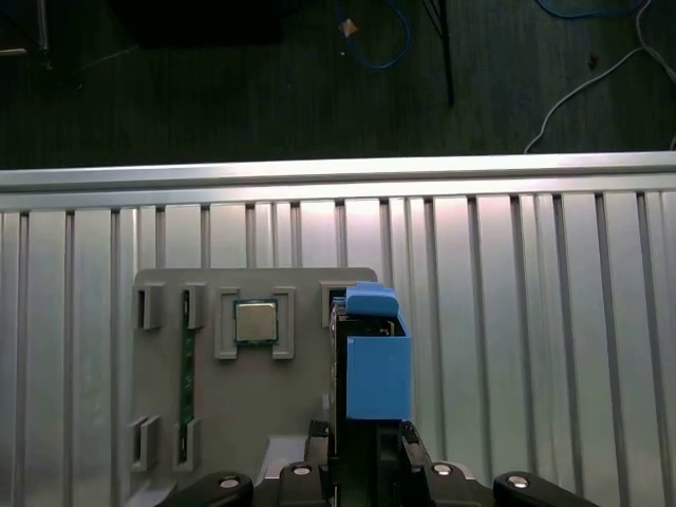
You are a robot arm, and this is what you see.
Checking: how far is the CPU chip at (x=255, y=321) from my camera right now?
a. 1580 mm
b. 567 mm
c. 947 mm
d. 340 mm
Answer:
d.
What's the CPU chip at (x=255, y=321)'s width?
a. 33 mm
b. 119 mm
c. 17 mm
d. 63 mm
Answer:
a.
